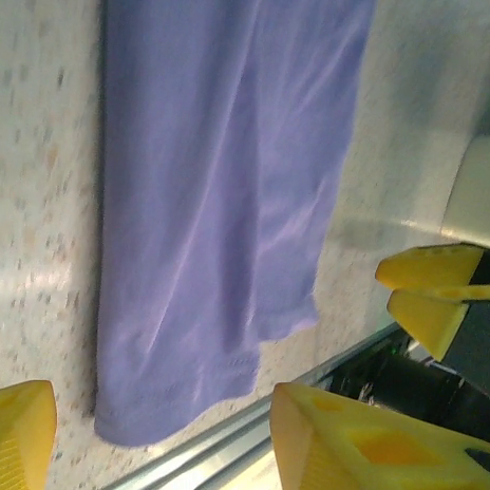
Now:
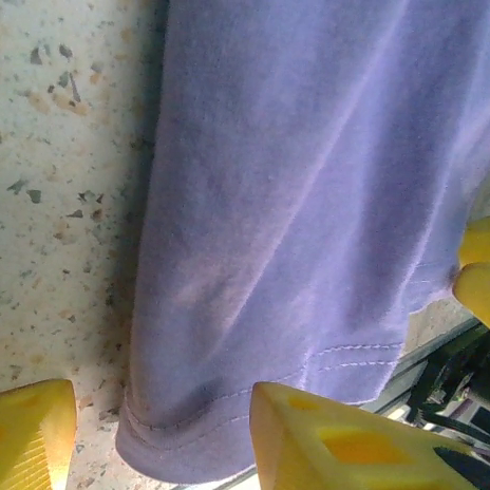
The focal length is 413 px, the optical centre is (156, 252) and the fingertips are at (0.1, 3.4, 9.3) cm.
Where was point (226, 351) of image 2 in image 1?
[148, 364]
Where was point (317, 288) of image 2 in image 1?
[200, 328]
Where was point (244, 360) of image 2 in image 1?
[159, 370]
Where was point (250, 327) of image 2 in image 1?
[162, 353]
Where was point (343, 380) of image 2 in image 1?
[228, 385]
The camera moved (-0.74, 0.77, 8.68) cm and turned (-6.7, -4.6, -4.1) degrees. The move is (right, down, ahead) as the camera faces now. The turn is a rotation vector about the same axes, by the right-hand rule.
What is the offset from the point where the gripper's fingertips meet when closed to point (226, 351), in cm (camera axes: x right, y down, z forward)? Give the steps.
Same point in image 1: (148, 364)
Lens distortion: small
With the camera's turn undone = (148, 364) rotated by (6.7, 4.6, 4.1) degrees = (175, 314)
Parallax in x = 175 - 226 = -51 px
Pixels from centre = 175 - 156 = 19 px
Depth = (focal length * move right - pixels from centre * move ahead) / parallax = (413 * (-0.74) - 19 * 8.68) / (-51) = (-305.62 - 164.92) / (-51) = -470.54 / (-51) = 9.2 cm
Right of the camera = (x - centre x) * depth / focal length = (226 - 156) * 9.2 / 413 = 1.6 cm
Down from the camera = (y - centre y) * depth / focal length = (351 - 252) * 9.2 / 413 = 2.2 cm
Offset = (right, down, depth) - fingertips = (1.6, 2.2, 9.2) - (0.1, 3.4, 9.3) = (1.5, -1.2, -0.1) cm
Between the fingers? maybe
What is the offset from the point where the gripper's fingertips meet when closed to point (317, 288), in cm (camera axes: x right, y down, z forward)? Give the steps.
Same point in image 1: (200, 328)
Lens distortion: small
With the camera's turn undone = (200, 328) rotated by (6.7, 4.6, 4.1) degrees = (229, 284)
Parallax in x = 229 - 317 = -88 px
Pixels from centre = 229 - 156 = 73 px
Depth = (focal length * move right - pixels from centre * move ahead) / parallax = (413 * (-0.74) - 73 * 8.68) / (-88) = (-305.62 - 633.64) / (-88) = -939.26 / (-88) = 10.7 cm
Right of the camera = (x - centre x) * depth / focal length = (317 - 156) * 10.7 / 413 = 4.2 cm
Down from the camera = (y - centre y) * depth / focal length = (288 - 252) * 10.7 / 413 = 0.9 cm
Offset = (right, down, depth) - fingertips = (4.2, 0.9, 10.7) - (0.1, 3.4, 9.3) = (4.1, -2.5, 1.4) cm
Between the fingers? no
